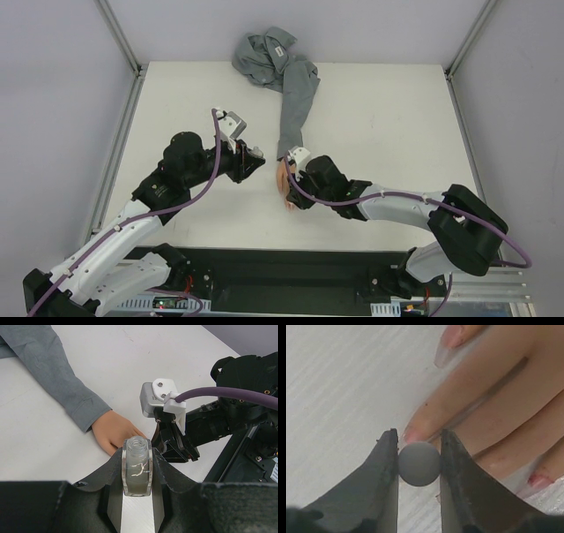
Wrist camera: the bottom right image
Question: I want the one farther from the camera, the point at [458, 504] or the small grey round cap at pixel [418, 463]. Answer in JSON.
Answer: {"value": "small grey round cap at pixel [418, 463]"}

Question: I want the one farther from the camera, the point at [361, 442] or the point at [521, 334]. Answer in JSON.
Answer: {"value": "point at [361, 442]"}

Question: I want the one farther from the camera, the point at [529, 422] or the point at [421, 518]. Answer in JSON.
Answer: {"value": "point at [421, 518]"}

Question: How far into the scene is the point at [503, 463], counting from the camera? I need it in centimeters. Answer in JSON.
Answer: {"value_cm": 17.7}

Question: How far away from the viewer does the point at [558, 502] sit? I need it in centimeters. Answer in JSON.
Answer: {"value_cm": 18.8}

Question: Estimate the distance that separates the point at [529, 422] and the small grey round cap at pixel [418, 463]. I need it in centimeters. Answer in JSON.
Answer: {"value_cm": 5.9}

